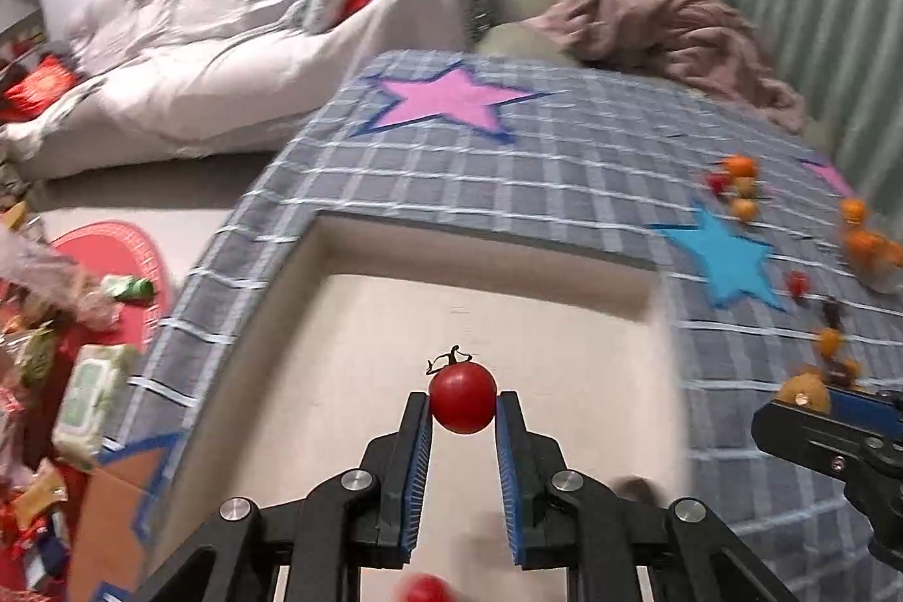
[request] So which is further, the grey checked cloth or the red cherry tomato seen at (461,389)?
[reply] The grey checked cloth
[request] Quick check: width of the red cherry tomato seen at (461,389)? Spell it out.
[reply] Two centimetres
